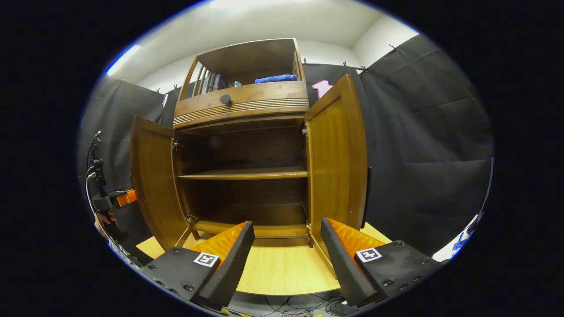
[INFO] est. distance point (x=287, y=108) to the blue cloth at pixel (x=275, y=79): 17 centimetres
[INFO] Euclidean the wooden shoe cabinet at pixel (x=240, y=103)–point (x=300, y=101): 22 centimetres
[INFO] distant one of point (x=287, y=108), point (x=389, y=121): point (x=389, y=121)
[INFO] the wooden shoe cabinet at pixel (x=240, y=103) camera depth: 46 centimetres
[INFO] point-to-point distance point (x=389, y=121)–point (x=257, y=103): 97 centimetres
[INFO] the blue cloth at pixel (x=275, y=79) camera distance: 48 centimetres
